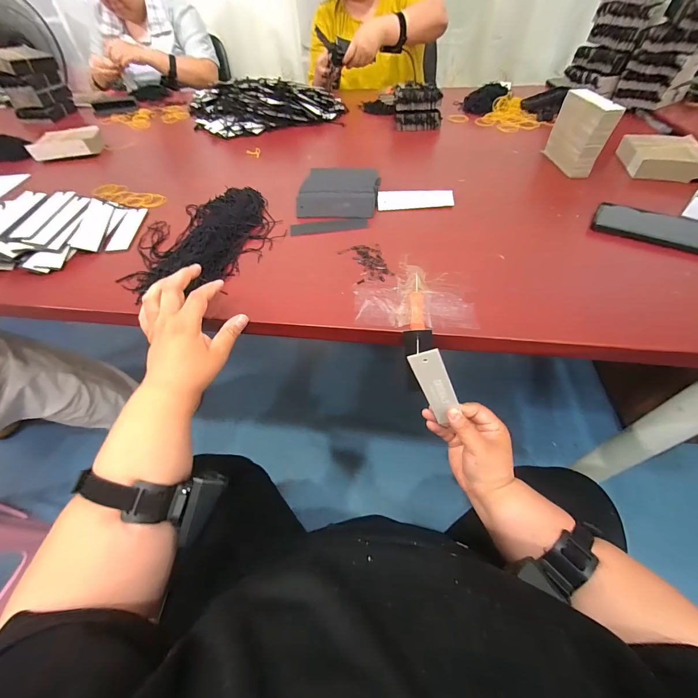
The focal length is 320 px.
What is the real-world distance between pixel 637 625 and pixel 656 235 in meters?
0.491

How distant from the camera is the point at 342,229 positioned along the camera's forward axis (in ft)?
1.733

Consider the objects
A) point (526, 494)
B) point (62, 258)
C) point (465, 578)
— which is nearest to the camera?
point (465, 578)

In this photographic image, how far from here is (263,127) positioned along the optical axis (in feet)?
2.701

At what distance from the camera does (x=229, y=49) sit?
156.6cm

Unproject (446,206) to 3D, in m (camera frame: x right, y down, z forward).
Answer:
(0.166, -0.243, 0.548)

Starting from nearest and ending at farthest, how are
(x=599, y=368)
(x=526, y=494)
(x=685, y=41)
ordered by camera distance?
1. (x=526, y=494)
2. (x=685, y=41)
3. (x=599, y=368)

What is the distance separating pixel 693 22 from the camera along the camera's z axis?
2.043ft

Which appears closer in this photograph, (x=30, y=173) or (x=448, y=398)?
(x=448, y=398)

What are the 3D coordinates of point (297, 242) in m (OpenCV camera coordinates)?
(-0.080, -0.166, 0.502)

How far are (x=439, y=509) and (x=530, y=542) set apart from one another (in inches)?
22.90

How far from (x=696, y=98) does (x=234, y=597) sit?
4.264ft

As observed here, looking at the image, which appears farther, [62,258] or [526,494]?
[62,258]

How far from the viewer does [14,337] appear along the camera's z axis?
720 millimetres

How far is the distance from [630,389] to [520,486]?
0.929 m

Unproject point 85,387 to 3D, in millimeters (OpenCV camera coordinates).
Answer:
(-686, 100, 834)

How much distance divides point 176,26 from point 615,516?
77.41 inches

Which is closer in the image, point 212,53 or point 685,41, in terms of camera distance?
point 685,41

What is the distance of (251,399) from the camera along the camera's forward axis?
1.109 metres

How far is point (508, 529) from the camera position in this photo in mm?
355

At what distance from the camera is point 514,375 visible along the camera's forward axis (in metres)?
1.164

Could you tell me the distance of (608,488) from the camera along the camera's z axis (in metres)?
0.958

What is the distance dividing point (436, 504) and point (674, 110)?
1150 millimetres
